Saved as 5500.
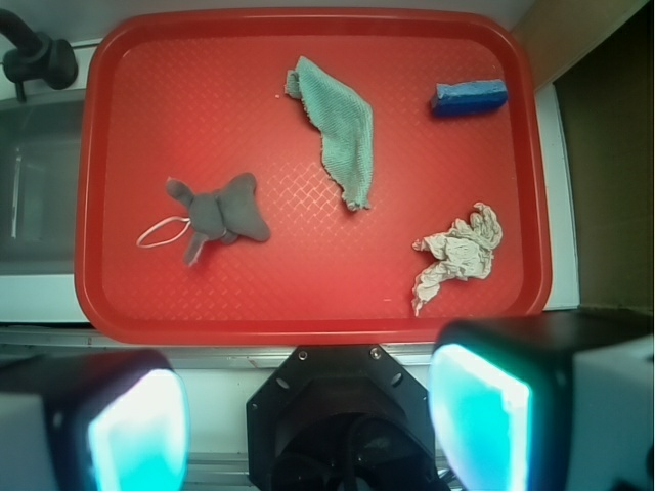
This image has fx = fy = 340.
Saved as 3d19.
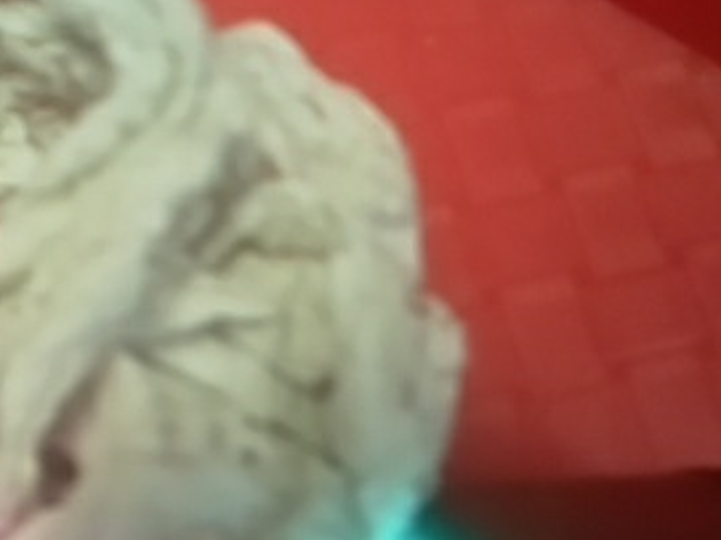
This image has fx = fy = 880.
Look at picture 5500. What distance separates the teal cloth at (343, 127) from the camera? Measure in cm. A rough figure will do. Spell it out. twenty-eight centimetres
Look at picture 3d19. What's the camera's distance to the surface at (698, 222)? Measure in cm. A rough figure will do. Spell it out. eight centimetres
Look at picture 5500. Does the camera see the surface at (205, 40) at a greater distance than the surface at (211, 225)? yes
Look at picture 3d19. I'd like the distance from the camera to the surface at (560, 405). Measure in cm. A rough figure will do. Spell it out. seven centimetres
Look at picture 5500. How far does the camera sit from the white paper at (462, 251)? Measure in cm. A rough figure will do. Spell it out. twenty-seven centimetres
